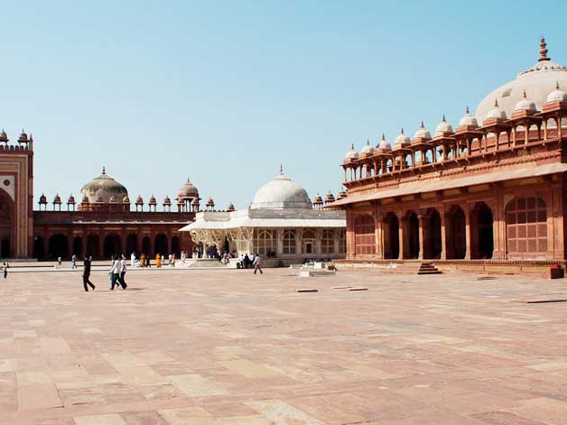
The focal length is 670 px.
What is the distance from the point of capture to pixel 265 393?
5.78 meters

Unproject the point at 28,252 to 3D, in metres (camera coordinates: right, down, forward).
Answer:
(-22.95, 3.58, 60.12)

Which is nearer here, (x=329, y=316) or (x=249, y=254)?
(x=329, y=316)

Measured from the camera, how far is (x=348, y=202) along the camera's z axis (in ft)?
131

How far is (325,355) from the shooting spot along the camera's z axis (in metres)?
7.75

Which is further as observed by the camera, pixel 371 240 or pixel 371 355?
pixel 371 240

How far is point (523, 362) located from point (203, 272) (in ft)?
97.3

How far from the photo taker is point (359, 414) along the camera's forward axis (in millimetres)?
5066

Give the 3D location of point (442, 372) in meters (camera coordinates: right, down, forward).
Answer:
(1.56, 1.57, 6.66)

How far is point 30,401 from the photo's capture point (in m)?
5.52

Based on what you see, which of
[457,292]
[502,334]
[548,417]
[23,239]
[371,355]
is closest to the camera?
[548,417]

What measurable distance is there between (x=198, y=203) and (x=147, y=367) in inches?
2591

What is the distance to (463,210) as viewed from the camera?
31508 mm

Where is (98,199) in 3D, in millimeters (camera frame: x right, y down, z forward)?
(-19375, -1325, 70302)

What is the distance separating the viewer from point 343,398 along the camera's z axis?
5.60m

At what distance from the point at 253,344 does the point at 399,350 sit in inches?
73.5

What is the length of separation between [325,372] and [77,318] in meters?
6.59

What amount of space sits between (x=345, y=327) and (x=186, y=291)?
10311mm

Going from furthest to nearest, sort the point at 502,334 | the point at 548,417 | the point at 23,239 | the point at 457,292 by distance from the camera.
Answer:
the point at 23,239 > the point at 457,292 > the point at 502,334 > the point at 548,417

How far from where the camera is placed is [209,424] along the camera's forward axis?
4.82 metres

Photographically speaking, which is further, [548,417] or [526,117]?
[526,117]

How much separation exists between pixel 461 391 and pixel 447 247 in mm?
27269

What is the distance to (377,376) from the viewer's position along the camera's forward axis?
6.47 m
